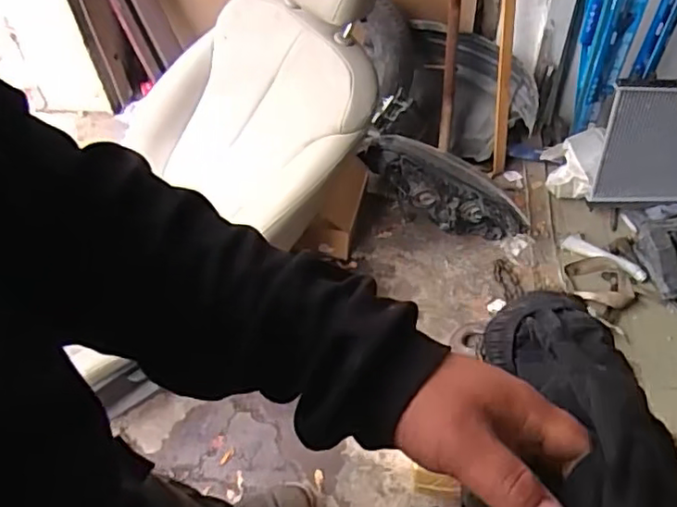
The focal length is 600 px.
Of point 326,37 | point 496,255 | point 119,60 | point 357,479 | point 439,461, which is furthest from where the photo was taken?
point 119,60

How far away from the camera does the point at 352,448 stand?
1.506 m

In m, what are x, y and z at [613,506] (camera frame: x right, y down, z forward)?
(0.146, 0.133, 0.312)

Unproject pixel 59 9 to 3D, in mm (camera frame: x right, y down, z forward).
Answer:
(-815, -738, 1903)

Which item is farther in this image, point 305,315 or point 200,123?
point 200,123

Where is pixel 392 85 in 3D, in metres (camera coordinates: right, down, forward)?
(0.171, -0.529, 1.839)

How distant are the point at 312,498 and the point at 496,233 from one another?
88.4 centimetres

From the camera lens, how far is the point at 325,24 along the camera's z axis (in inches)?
50.30

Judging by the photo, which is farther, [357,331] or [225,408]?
[225,408]

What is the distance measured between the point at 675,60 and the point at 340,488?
5.265 ft

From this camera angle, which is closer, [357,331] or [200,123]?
[357,331]

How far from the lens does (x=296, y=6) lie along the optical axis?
1.295m

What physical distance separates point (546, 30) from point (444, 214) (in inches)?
26.20

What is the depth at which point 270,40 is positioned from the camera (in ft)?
4.471

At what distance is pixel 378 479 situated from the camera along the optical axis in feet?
4.747

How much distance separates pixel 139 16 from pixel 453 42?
97.2 cm

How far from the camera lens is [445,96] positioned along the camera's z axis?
190.8 centimetres

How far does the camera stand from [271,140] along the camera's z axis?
4.839ft

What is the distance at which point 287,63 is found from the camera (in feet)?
4.502

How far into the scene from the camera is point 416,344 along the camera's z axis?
378 mm

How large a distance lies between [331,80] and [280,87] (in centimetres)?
12.8

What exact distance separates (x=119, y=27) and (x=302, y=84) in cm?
88.9

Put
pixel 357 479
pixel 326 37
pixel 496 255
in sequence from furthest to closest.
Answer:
pixel 496 255 → pixel 357 479 → pixel 326 37
